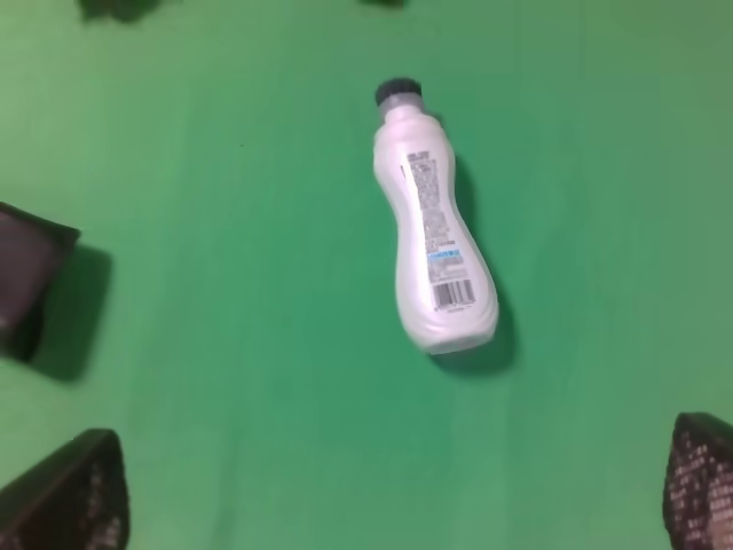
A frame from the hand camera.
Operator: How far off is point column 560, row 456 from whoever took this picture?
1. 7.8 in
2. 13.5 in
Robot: 2. 13.5 in
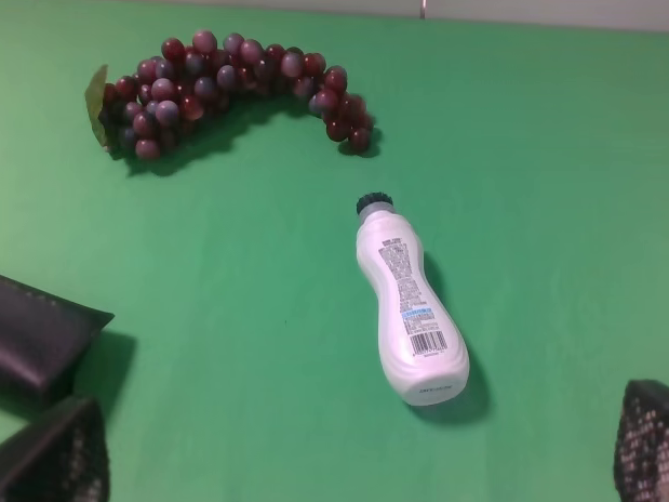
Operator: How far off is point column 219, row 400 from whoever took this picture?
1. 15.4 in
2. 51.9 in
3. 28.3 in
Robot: 1. 15.4 in
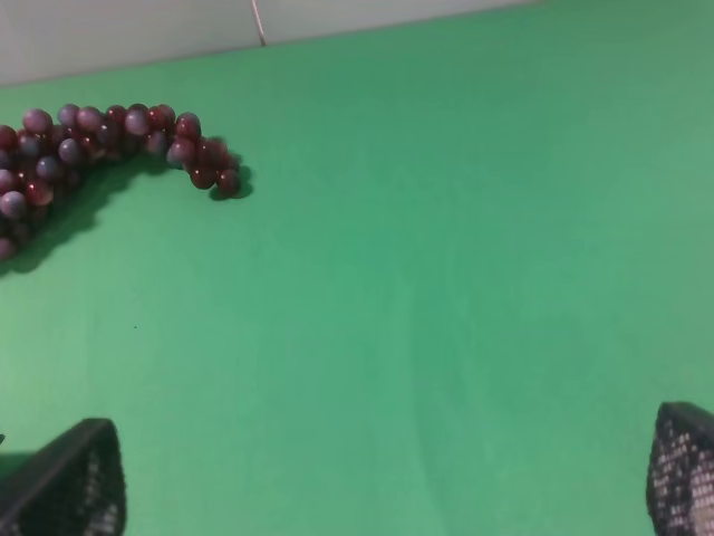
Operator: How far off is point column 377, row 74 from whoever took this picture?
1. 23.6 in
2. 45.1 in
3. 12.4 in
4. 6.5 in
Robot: 1. 23.6 in
